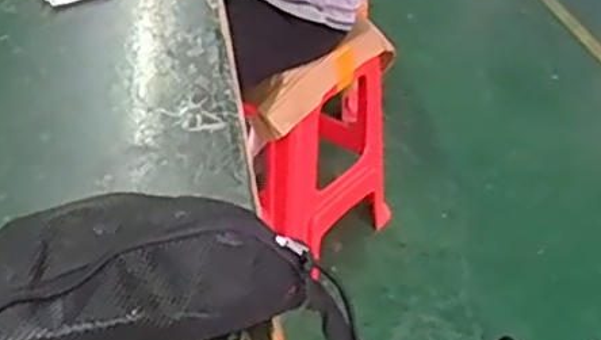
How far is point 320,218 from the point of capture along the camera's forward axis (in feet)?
5.304

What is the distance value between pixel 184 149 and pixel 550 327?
1.043 meters

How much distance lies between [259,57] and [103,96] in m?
0.620

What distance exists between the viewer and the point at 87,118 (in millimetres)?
866

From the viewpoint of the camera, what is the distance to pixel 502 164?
81.37 inches

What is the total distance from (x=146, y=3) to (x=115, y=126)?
0.956ft

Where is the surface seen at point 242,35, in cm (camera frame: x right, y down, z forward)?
(-10.0, -23.3, 147.0)

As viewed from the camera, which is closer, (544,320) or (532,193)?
(544,320)

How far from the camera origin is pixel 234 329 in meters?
0.625

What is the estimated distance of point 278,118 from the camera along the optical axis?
4.783ft

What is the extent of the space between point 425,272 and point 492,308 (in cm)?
14.7

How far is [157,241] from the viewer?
600mm

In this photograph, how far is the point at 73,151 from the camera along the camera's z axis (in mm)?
814

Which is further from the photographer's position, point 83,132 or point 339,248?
point 339,248

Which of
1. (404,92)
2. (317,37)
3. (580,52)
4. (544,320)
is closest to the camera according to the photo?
(317,37)

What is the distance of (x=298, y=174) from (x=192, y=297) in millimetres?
935

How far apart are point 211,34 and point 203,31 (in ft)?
0.036

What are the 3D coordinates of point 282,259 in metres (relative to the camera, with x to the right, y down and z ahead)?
(-0.014, 0.066, 0.637)

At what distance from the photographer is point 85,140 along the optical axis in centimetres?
83.1

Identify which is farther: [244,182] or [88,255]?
[244,182]

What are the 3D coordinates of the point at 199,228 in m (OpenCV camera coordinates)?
(-0.073, 0.042, 0.611)

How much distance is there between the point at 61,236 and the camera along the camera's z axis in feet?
2.077

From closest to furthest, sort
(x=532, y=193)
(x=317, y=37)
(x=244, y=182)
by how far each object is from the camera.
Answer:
1. (x=244, y=182)
2. (x=317, y=37)
3. (x=532, y=193)
